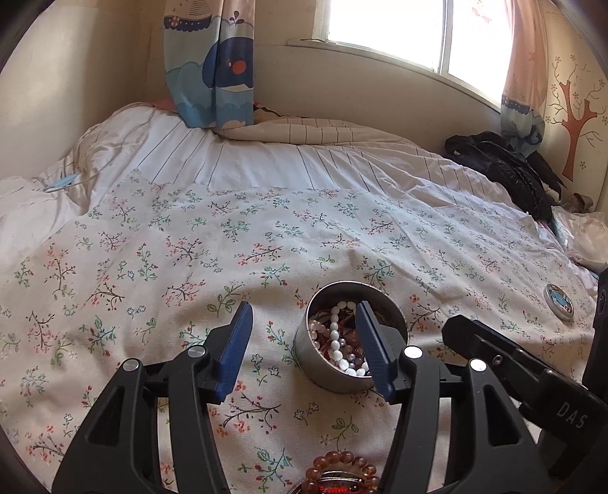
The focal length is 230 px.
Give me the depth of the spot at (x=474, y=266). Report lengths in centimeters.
30.0 cm

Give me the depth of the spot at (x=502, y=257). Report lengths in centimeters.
33.7 cm

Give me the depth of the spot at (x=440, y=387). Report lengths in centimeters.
6.1 cm

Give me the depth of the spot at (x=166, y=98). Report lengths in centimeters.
62.3 cm

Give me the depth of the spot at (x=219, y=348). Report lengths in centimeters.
8.1 cm

